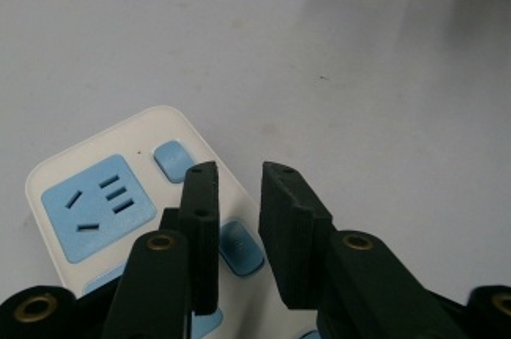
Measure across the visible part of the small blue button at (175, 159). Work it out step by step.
Real span: about 1.2 cm
Endpoints: (161, 170), (188, 151)
Span in pixels = sqrt((188 - 161)^2 + (170 - 151)^2) = 33 px
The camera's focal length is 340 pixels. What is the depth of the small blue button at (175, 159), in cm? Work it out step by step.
Depth = focal length * real span / span in pixels = 340 * 1.2 / 33 = 12.4 cm
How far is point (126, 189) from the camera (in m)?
0.13
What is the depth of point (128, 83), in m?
0.19
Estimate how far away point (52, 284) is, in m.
0.14
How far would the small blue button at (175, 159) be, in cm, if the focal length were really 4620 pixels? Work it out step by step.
Depth = focal length * real span / span in pixels = 4620 * 1.2 / 33 = 168.0 cm
